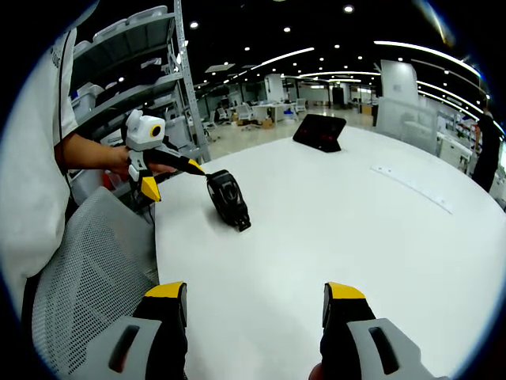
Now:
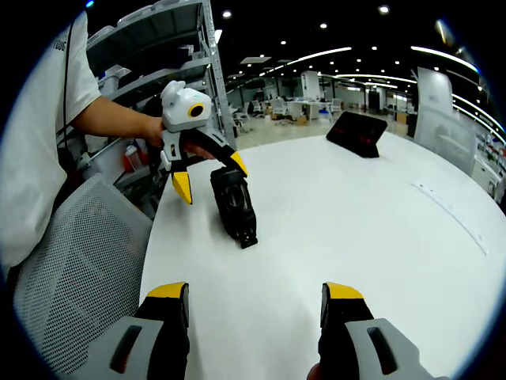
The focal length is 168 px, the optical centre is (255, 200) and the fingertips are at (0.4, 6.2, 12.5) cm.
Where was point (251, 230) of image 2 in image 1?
[245, 217]
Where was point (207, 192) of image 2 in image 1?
[199, 196]
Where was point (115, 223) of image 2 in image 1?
[121, 231]
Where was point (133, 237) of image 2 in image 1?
[139, 241]
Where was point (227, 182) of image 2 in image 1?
[223, 181]
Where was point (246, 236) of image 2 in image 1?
[241, 221]
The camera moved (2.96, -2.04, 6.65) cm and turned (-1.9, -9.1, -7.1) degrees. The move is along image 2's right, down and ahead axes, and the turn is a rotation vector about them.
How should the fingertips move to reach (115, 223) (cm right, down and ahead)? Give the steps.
Same point in image 1: (121, 231)
Lens distortion: too large to triangulate
Estimated depth ≈ 21.0 cm
Right of the camera ≈ -23.8 cm
Down from the camera ≈ 3.9 cm
From the fingertips = (right, down, depth) - fingertips = (-23.8, 3.9, 21.0) - (0.4, 6.2, 12.5) = (-24.2, -2.3, 8.5) cm
Between the fingers? no
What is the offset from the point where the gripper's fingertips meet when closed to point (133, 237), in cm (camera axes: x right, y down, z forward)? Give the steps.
Same point in image 1: (139, 241)
Lens distortion: too large to triangulate
Estimated depth ≈ 23.6 cm
Right of the camera ≈ -21.8 cm
Down from the camera ≈ 6.4 cm
From the fingertips = (right, down, depth) - fingertips = (-21.8, 6.4, 23.6) - (0.4, 6.2, 12.5) = (-22.2, 0.2, 11.1) cm
Between the fingers? no
